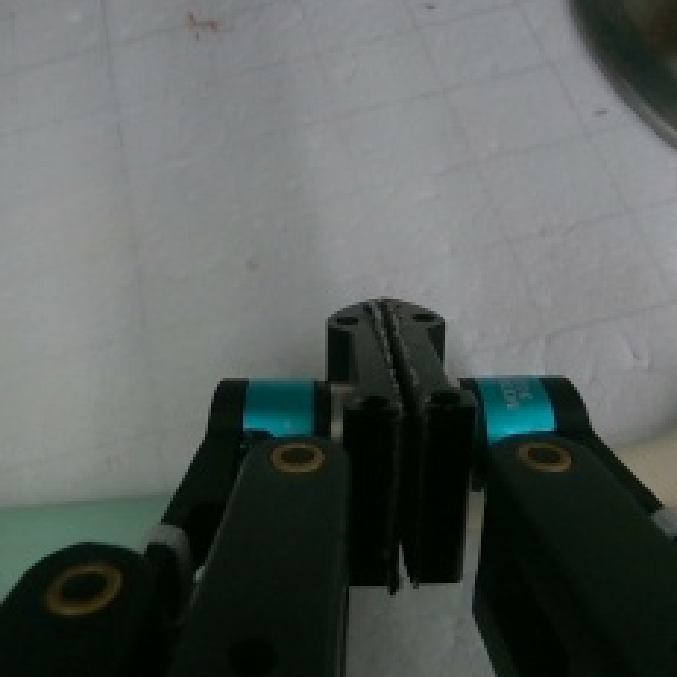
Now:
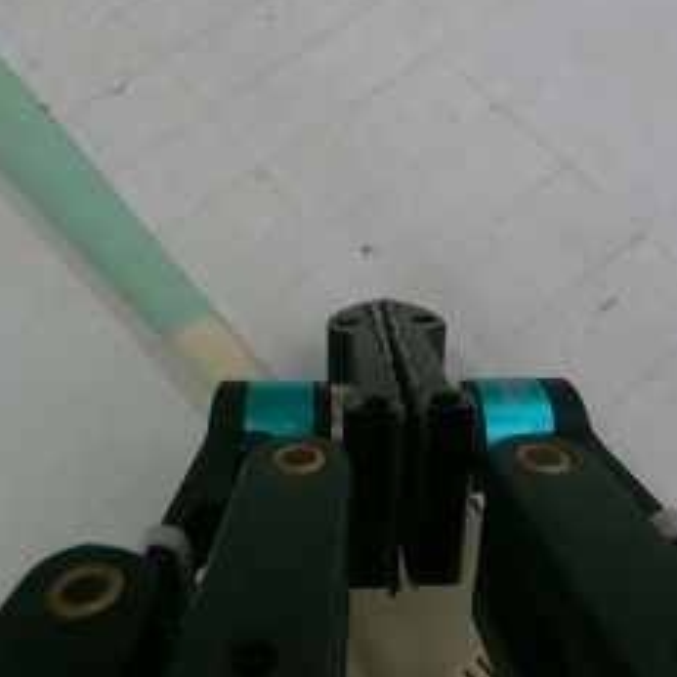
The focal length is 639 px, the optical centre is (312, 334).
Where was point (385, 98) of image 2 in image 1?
out of view
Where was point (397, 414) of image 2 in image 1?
on the gripper
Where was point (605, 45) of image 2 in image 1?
out of view
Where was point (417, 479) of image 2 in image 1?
on the gripper
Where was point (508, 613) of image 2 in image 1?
on the gripper
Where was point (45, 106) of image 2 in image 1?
out of view
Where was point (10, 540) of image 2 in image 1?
out of view
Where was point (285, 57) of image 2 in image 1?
out of view
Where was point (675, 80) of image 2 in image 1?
out of view
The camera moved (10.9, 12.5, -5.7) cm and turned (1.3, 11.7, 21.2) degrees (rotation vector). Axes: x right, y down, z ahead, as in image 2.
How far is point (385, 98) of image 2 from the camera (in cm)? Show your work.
Match in image 1: out of view, so can't triangulate
Depth ≈ 13.5 cm
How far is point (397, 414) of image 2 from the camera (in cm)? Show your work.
Match in image 1: it moves with the camera, so can't triangulate
Depth ≈ 6.9 cm
